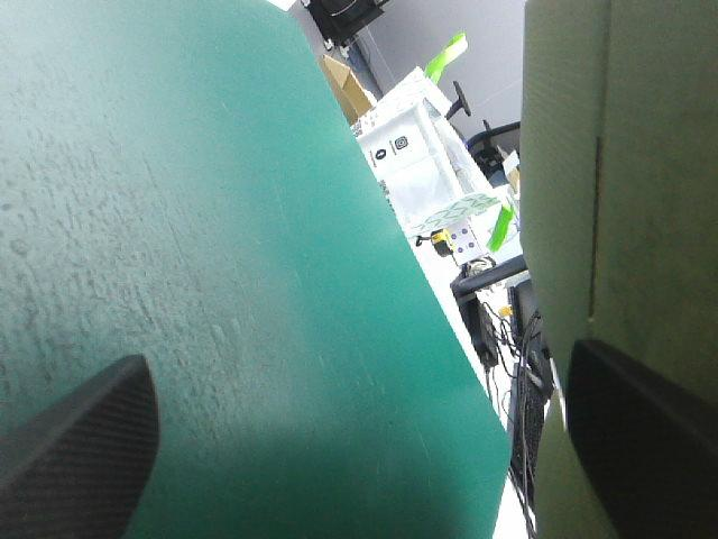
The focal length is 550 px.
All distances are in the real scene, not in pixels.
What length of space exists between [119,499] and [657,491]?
92 mm

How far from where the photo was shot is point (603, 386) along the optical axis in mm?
103

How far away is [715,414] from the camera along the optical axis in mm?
86

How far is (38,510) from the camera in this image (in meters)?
0.08

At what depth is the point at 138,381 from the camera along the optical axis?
0.11 metres

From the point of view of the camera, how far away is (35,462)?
78 mm

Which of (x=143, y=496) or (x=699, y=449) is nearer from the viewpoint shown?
(x=699, y=449)

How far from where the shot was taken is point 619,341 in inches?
4.97

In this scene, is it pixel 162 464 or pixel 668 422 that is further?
pixel 162 464

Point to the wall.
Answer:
(628, 170)

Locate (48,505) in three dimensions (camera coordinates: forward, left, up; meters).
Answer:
(0.081, 0.044, -0.038)

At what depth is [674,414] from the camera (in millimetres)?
85

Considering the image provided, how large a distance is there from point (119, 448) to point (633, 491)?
0.09 meters

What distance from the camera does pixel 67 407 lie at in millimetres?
93

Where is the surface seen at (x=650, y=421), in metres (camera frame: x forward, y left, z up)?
(0.090, -0.047, -0.029)

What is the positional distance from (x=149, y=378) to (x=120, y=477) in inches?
0.78

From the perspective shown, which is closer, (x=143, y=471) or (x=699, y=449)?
(x=699, y=449)

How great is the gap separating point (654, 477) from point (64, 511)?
9.2cm
